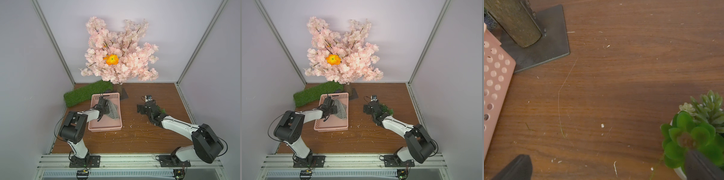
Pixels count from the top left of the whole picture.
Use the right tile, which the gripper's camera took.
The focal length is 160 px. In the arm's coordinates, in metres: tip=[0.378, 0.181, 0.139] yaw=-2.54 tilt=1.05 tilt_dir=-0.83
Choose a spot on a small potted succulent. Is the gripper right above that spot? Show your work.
Small potted succulent: pixel (712, 131)
Going straight down, the gripper lands at: (623, 170)
Error right in the picture ≈ 0.085 m
Error up in the picture ≈ 0.024 m
Picture right, in the arm's axes = (cos(yaw), sin(yaw)) = (cos(-2.54), sin(-2.54)) = (-0.824, -0.566)
Picture up, in the arm's axes = (-sin(yaw), cos(yaw)) = (0.566, -0.824)
Move = error right × picture right + error up × picture up = 0.085 × (-0.824, -0.566) + 0.024 × (0.566, -0.824) = (-0.056, -0.068) m
Goal = tip + move = (0.378, 0.181) + (-0.056, -0.068) = (0.322, 0.113) m
Distance to move = √((-0.056)² + (-0.068)²) = 0.088 m
Lined up (within 0.02 m)? 0.088 ≥ 0.02, so no
